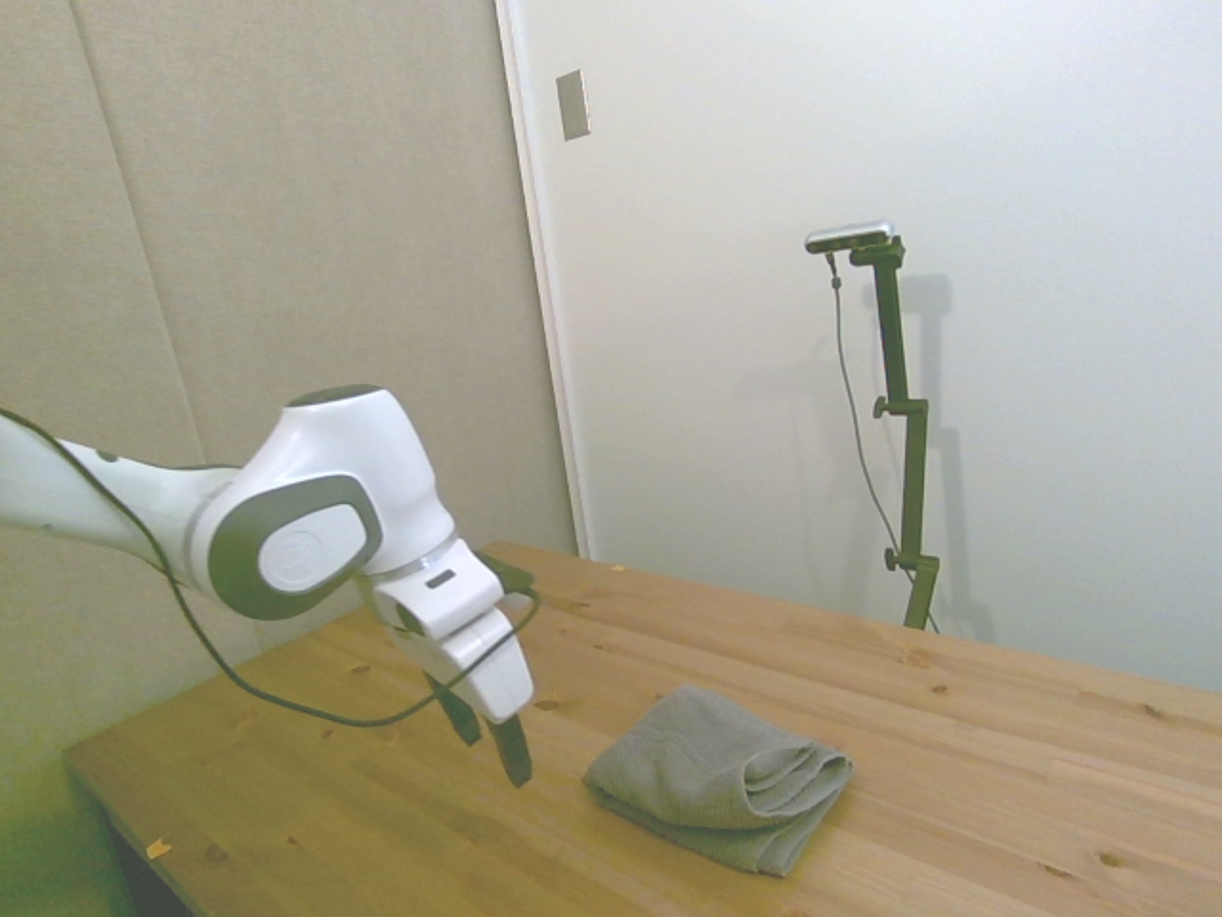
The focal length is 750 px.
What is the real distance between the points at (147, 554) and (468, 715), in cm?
30.2
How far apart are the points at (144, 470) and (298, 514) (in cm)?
14.9
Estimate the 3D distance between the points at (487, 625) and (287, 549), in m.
0.148
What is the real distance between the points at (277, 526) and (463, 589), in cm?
13.5
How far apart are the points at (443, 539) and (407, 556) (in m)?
0.033
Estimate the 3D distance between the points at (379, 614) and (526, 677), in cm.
12.3
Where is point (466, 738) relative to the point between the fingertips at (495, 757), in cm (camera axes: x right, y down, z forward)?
-3.0, -0.7, 2.6
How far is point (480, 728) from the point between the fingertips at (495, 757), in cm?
4.1
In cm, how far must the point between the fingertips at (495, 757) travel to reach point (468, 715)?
4.7
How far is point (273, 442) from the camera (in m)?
0.512
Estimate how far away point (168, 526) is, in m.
0.526
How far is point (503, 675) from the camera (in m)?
0.543
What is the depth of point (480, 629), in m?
0.540
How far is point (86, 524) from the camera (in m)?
0.501
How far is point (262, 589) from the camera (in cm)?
46.9
